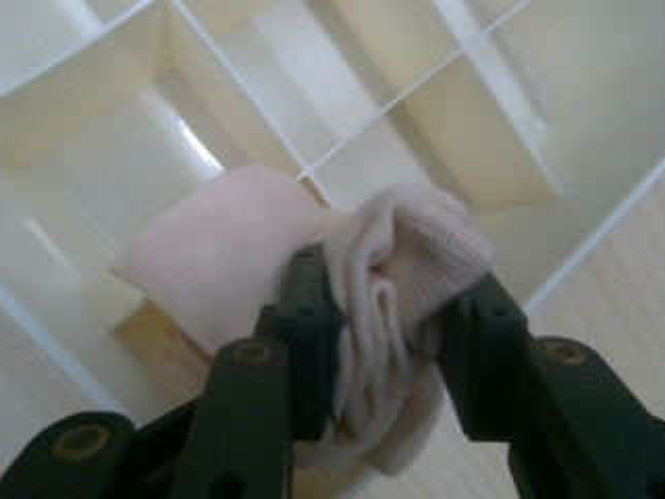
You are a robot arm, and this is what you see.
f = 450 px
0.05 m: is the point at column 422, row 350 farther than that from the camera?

yes

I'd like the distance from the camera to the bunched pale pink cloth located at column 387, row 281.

Looks like 0.087 m.

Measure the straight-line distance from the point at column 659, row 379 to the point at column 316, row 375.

Best guess: 0.228 m.

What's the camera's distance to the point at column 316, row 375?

Its depth is about 0.073 m.

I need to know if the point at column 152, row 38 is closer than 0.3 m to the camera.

yes

